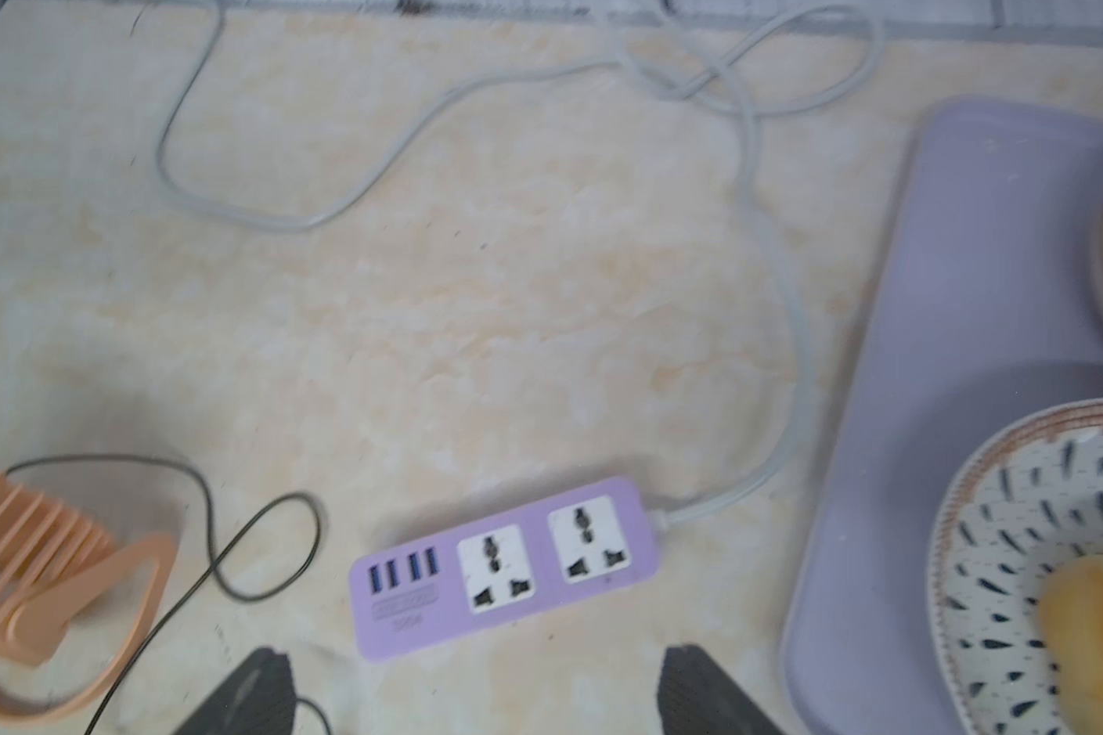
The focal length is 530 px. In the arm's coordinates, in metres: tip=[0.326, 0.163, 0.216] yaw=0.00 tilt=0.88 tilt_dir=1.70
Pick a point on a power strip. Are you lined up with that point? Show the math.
Power strip: at (533, 559)
Where the gripper would land if lowered vertically: (536, 609)
Gap right in the picture ≈ -0.001 m
Gap up in the picture ≈ 0.021 m
Picture right, in the arm's axes = (cos(yaw), sin(yaw)) = (cos(0.00), sin(0.00)) = (1.000, 0.000)
Picture up, in the arm's axes = (-sin(yaw), cos(yaw)) = (0.000, 1.000)
Move = gap right × picture right + gap up × picture up = -0.001 × (1.000, 0.000) + 0.021 × (0.000, 1.000) = (-0.001, 0.021) m
New position = tip + move = (0.326, 0.163) + (-0.001, 0.021) = (0.325, 0.184) m
Length of the move = √((-0.001)² + 0.021²) = 0.021 m
Lined up (within 0.02 m)? 0.021 ≥ 0.02, so no
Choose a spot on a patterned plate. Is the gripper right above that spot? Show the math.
Patterned plate: at (1091, 473)
Where the gripper would land if lowered vertically: (536, 609)
Gap right in the picture ≈ 0.259 m
Gap up in the picture ≈ 0.056 m
Picture right, in the arm's axes = (cos(yaw), sin(yaw)) = (cos(0.00), sin(0.00)) = (1.000, 0.000)
Picture up, in the arm's axes = (-sin(yaw), cos(yaw)) = (0.000, 1.000)
Move = gap right × picture right + gap up × picture up = 0.259 × (1.000, 0.000) + 0.056 × (0.000, 1.000) = (0.259, 0.056) m
New position = tip + move = (0.326, 0.163) + (0.259, 0.056) = (0.585, 0.219) m
Length of the move = √(0.259² + 0.056²) = 0.265 m
Lined up (within 0.02 m)? 0.265 ≥ 0.02, so no
